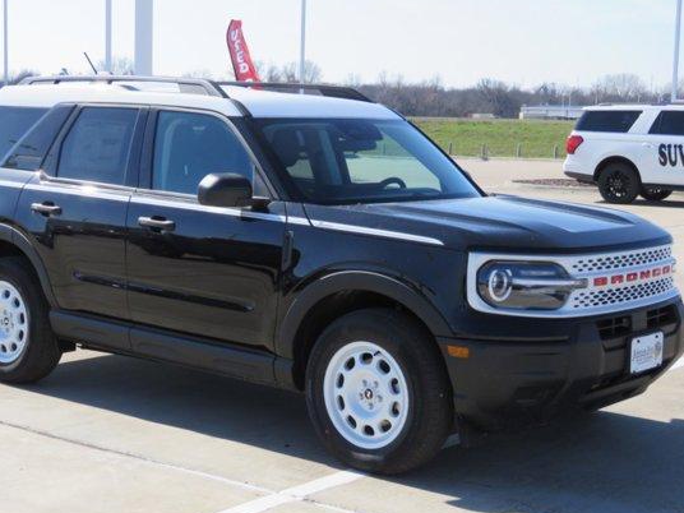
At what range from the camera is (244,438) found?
21.5 feet

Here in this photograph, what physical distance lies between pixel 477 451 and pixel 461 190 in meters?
1.49

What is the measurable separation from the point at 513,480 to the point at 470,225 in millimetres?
1214

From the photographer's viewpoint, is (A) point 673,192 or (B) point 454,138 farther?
(B) point 454,138

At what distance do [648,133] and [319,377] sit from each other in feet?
58.6

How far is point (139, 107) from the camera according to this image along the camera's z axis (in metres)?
7.03

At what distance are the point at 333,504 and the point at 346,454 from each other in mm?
539

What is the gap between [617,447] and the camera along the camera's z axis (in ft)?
21.5

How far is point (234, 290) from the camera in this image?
20.9 feet

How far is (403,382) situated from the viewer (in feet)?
18.9

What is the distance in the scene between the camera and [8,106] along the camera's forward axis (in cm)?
780

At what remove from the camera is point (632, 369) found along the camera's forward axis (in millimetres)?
5870

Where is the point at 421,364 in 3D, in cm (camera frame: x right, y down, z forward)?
(36, 48, 565)

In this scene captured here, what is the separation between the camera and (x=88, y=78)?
771 cm

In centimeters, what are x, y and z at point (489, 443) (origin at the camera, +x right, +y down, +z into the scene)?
(77, 97, 659)

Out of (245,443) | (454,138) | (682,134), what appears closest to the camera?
(245,443)

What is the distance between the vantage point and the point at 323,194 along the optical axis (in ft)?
20.8

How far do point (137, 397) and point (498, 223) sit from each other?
8.73ft

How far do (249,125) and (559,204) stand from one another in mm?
1718

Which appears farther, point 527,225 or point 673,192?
point 673,192

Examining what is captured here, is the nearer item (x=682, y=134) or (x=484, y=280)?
(x=484, y=280)

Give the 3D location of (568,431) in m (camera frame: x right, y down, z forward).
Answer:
(1.22, 0.94, 6.83)

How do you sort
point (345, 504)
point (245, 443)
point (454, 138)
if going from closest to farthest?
point (345, 504), point (245, 443), point (454, 138)
